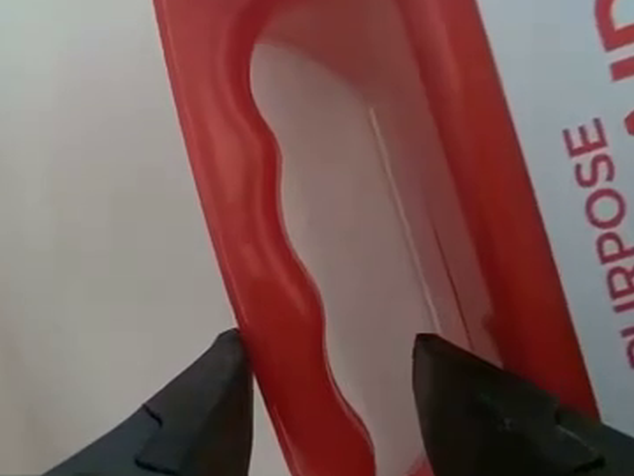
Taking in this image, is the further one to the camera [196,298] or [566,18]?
[196,298]

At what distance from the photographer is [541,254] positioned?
8.4cm

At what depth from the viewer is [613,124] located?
3.30 inches

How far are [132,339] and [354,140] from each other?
8.3 centimetres

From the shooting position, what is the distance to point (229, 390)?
0.080m

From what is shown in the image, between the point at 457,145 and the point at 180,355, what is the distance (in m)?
0.107

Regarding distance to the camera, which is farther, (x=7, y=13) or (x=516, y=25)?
(x=7, y=13)

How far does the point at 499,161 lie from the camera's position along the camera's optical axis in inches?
3.31

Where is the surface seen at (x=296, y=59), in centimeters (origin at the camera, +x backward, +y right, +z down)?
(-14.7, -0.5, -4.6)

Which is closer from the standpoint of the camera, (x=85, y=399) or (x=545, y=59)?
(x=545, y=59)

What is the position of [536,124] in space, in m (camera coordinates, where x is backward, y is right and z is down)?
(-0.084, 0.031, -0.016)

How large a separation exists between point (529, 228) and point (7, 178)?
135 mm

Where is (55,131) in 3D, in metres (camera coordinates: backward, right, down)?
(-0.153, -0.071, -0.029)

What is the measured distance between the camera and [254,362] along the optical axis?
9.8 centimetres

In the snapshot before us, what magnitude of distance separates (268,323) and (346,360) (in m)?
0.066

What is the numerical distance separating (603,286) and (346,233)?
0.079 metres

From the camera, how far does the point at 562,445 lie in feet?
0.214

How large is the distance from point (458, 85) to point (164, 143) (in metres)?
0.095

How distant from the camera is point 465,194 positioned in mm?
87

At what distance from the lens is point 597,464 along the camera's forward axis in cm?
6.1

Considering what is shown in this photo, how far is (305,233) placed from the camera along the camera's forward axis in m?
0.155
